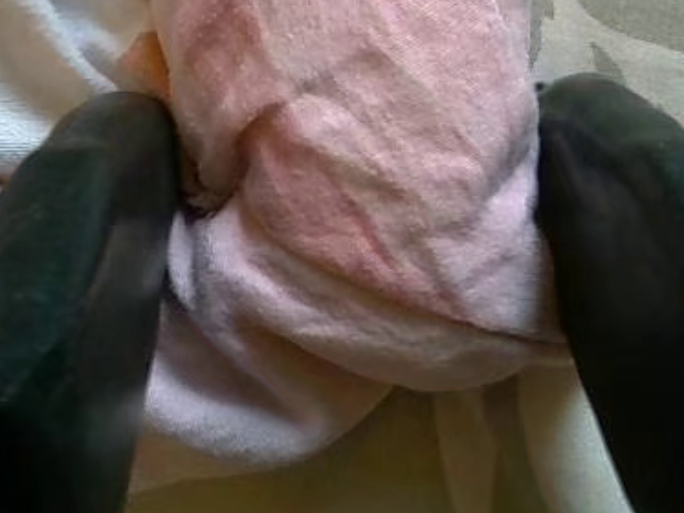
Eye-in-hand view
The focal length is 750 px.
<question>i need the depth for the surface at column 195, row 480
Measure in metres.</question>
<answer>0.096</answer>
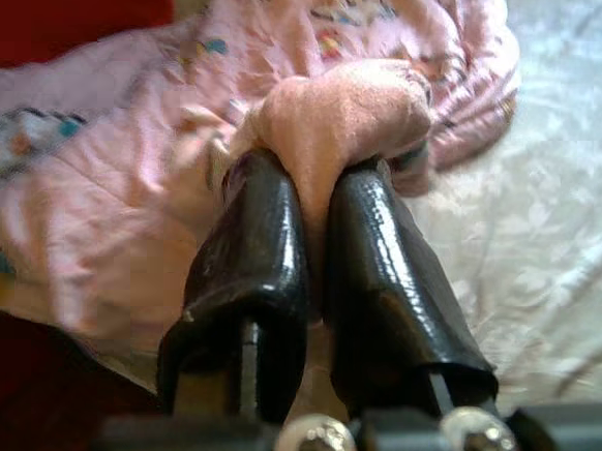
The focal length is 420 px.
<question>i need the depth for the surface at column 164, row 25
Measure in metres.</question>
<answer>0.907</answer>
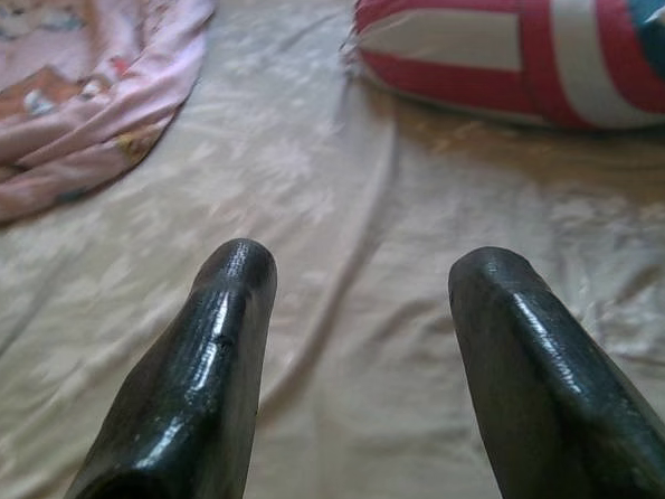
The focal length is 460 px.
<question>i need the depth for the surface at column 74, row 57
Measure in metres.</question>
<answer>0.730</answer>
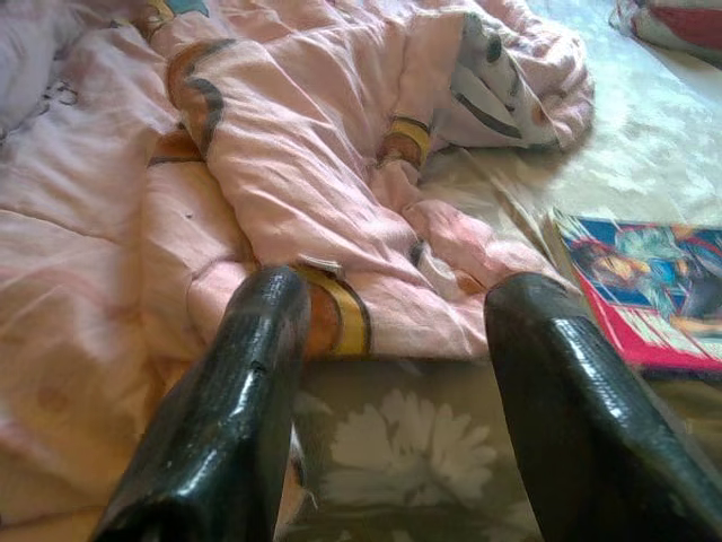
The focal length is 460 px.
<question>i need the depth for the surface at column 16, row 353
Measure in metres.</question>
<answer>0.220</answer>
